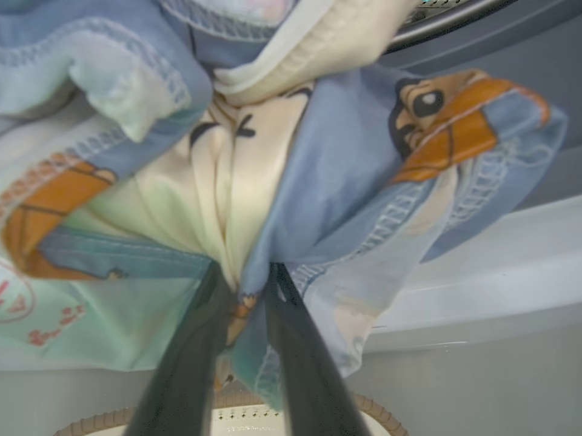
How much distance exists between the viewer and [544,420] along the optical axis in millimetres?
362

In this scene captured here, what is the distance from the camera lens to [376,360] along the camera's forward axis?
13.93 inches

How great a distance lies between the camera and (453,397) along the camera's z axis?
353 mm

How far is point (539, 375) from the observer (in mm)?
388

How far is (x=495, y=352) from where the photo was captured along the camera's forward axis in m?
0.390
